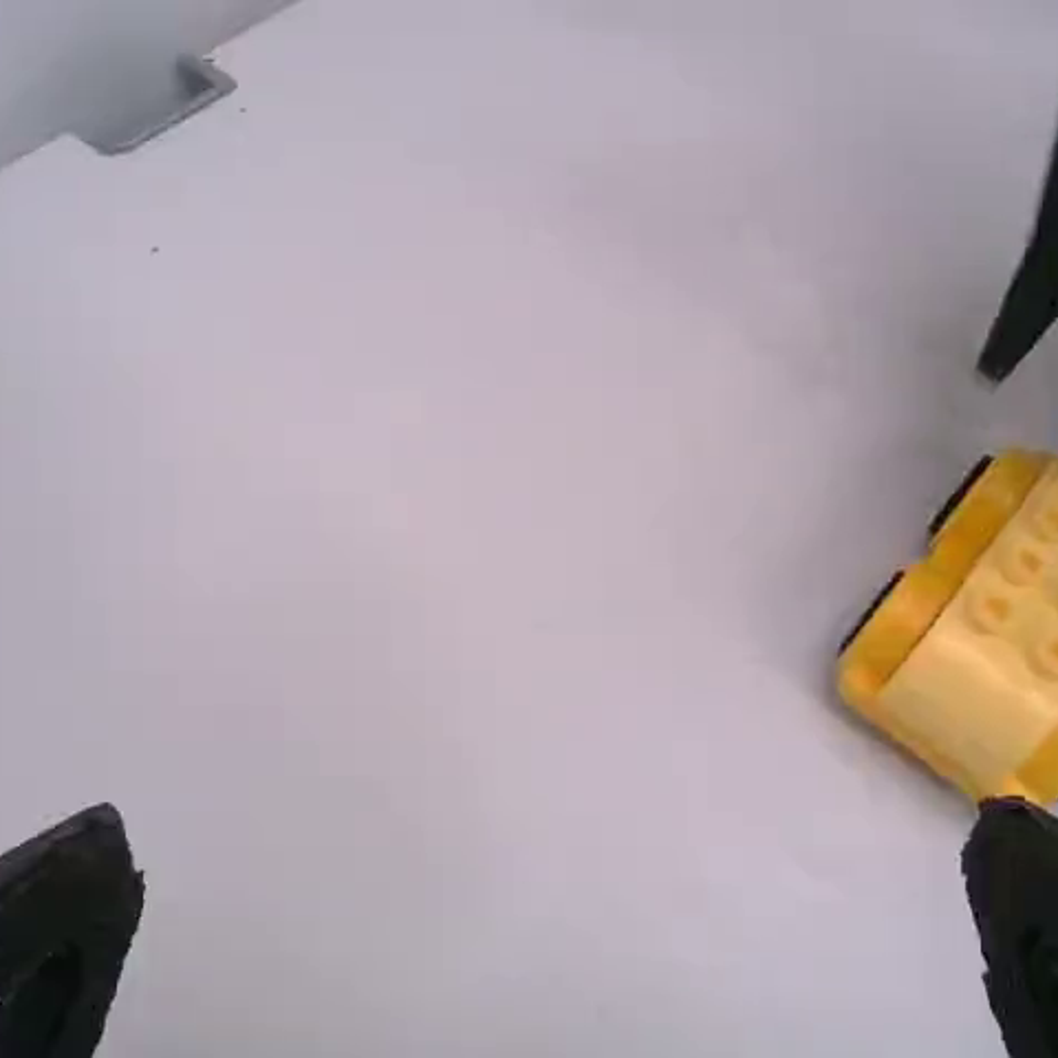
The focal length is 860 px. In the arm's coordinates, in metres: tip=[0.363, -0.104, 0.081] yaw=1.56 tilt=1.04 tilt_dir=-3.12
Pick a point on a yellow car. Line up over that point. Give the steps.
Yellow car: pixel (1056, 574)
Going straight down, the gripper lands at: (585, 979)
Error right in the image ≈ 0.113 m
Error up in the image ≈ 0.079 m
Image right, in the arm's axes = (cos(yaw), sin(yaw)) = (cos(1.56), sin(1.56)) = (0.011, 1.000)
Image up, in the arm's axes = (-sin(yaw), cos(yaw)) = (-1.000, 0.011)
Move = error right × image right + error up × image up = 0.113 × (0.011, 1.000) + 0.079 × (-1.000, 0.011) = (-0.078, 0.114) m
New position = tip + move = (0.363, -0.104) + (-0.078, 0.114) = (0.285, 0.010) m
Distance to move = √((-0.078)² + 0.114²) = 0.138 m
Already lined up (within 0.02 m)? 0.138 ≥ 0.02, so no
